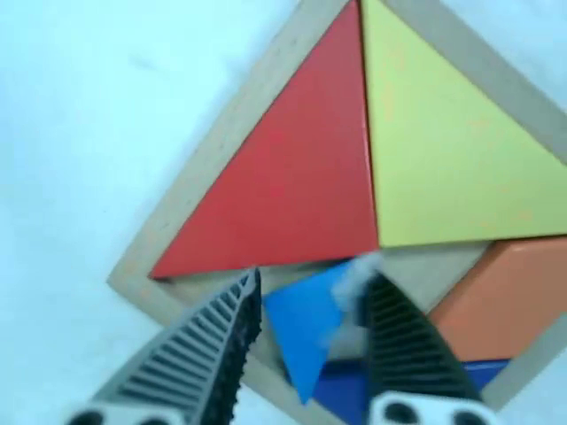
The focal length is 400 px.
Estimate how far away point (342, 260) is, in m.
0.122
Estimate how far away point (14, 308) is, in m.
0.136
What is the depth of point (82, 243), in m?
0.129
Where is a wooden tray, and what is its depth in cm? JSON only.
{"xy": [226, 146], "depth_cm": 11.4}
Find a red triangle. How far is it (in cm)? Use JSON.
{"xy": [292, 186], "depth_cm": 11.5}
